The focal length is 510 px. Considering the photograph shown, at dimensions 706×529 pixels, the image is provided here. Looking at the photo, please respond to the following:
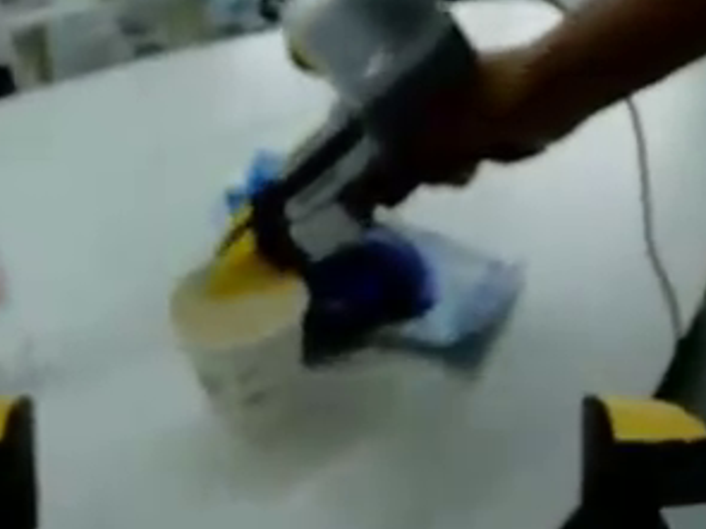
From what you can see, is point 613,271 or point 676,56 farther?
point 613,271

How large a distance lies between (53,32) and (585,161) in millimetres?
3081

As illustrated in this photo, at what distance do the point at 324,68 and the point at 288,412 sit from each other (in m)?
0.19

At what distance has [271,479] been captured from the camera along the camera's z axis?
0.25 m

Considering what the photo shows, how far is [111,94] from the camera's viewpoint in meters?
0.86

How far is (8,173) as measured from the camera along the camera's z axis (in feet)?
1.88

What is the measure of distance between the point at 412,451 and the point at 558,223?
284 millimetres

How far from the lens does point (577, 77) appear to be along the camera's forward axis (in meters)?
0.22

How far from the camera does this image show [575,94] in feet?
0.73

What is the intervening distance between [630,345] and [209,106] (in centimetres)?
68.7

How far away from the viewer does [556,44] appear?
0.22m

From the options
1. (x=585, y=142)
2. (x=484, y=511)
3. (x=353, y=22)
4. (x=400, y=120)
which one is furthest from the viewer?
(x=585, y=142)

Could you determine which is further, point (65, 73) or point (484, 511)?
point (65, 73)

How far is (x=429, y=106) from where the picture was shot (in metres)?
0.21

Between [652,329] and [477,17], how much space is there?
1369 millimetres

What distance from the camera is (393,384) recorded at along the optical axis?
0.31 m

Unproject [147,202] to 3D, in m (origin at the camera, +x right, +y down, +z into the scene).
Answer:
(-0.216, -0.062, 0.502)

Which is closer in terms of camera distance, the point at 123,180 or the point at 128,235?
the point at 128,235

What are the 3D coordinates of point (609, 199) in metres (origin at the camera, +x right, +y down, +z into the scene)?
(0.275, -0.060, 0.494)

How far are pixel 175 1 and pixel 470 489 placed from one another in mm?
3365

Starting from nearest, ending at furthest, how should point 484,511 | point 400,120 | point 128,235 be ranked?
point 400,120, point 484,511, point 128,235

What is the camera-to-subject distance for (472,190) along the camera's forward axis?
0.52 m

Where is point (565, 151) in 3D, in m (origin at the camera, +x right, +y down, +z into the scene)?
(0.274, -0.135, 0.599)
